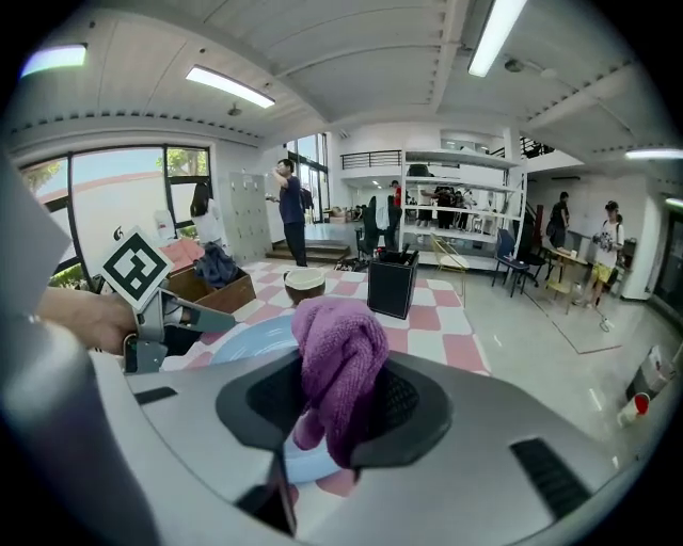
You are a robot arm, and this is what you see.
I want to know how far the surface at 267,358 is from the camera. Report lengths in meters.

0.08 m

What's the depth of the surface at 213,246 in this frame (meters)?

0.34 m

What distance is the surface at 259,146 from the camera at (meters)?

3.09 m

